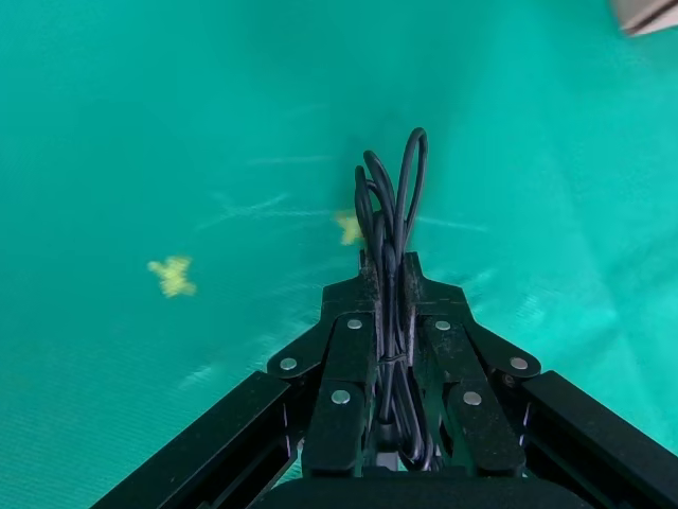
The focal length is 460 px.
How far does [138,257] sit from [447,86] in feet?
0.452

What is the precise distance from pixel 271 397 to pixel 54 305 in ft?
0.351

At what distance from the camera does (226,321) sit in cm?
16.8

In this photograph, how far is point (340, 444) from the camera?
0.251ft

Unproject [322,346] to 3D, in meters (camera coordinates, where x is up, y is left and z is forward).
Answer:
(-0.021, 0.004, 0.107)

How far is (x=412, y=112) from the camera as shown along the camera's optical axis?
18.7 cm

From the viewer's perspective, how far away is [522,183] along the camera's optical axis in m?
0.190

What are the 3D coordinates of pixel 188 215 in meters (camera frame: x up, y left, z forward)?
(0.014, 0.055, 0.170)

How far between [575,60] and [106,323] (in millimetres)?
218

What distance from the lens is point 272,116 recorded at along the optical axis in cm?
17.9

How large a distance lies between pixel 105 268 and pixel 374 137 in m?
0.110

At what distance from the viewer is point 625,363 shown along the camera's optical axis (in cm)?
18.6

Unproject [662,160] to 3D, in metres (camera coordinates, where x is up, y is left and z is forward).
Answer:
(0.042, -0.144, 0.198)

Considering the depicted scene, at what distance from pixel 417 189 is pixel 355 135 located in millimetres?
33

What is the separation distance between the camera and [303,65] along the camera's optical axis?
18.3 centimetres

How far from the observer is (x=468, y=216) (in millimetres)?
186

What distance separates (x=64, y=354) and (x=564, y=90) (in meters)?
0.221

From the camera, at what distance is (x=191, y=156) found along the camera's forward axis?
0.565 ft
